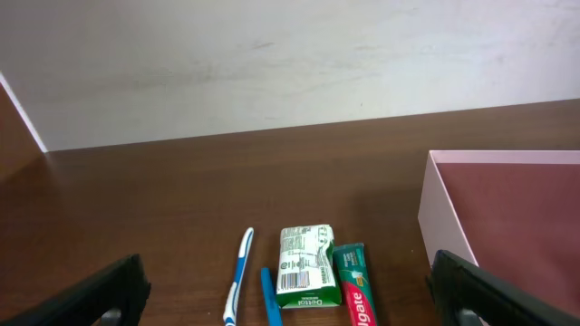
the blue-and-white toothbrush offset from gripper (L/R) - Left: 5 centimeters
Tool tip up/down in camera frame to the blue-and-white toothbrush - Down
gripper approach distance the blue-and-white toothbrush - 10 centimeters
